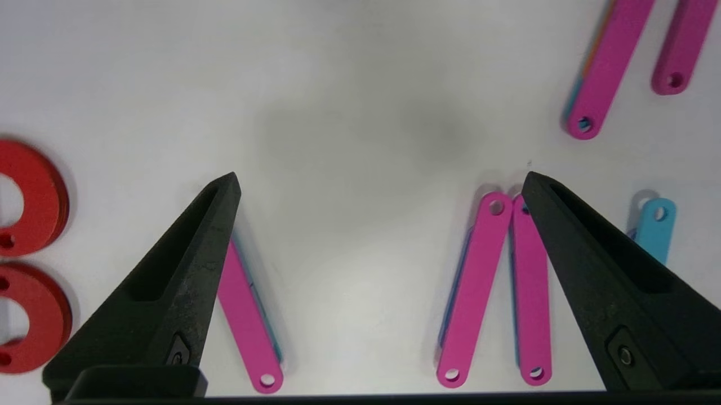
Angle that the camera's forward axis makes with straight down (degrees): 9
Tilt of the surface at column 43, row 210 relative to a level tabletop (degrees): 2
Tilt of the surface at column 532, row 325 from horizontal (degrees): 2
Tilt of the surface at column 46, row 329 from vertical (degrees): 89
